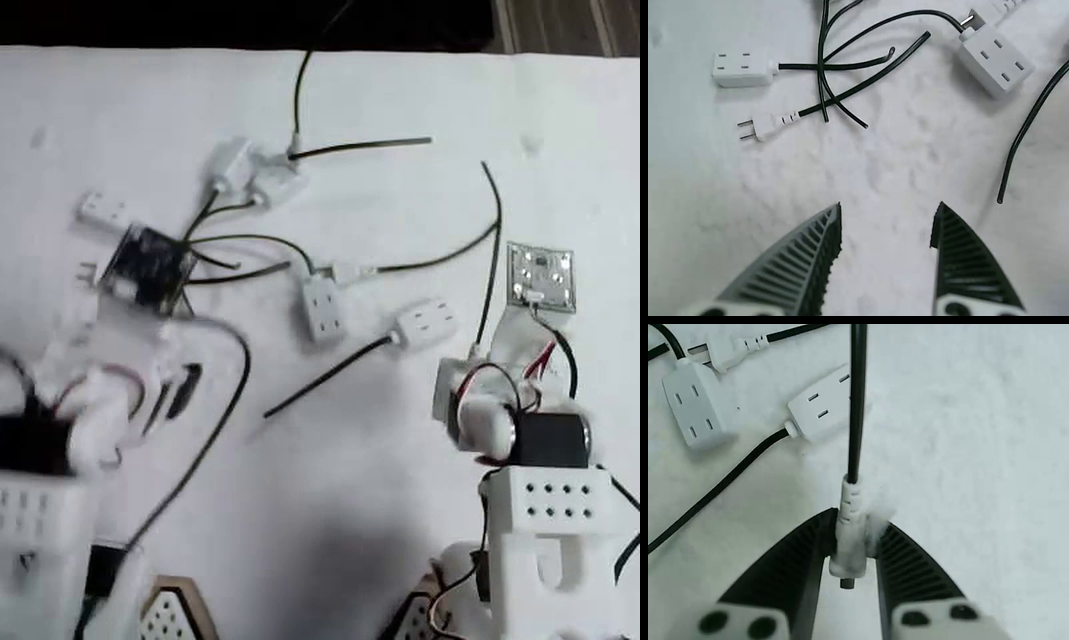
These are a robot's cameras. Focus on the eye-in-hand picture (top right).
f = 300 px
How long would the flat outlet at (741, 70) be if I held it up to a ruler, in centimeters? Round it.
5 cm end to end.
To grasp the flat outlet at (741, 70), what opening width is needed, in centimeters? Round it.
Probably around 3 cm.
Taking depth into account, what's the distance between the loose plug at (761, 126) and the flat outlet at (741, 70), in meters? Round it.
Roughly 0.05 m.
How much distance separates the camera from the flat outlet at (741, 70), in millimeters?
Close to 252 mm.
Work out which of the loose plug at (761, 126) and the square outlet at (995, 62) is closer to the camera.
Looks like the square outlet.
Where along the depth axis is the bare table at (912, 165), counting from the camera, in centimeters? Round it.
23 cm from the camera.
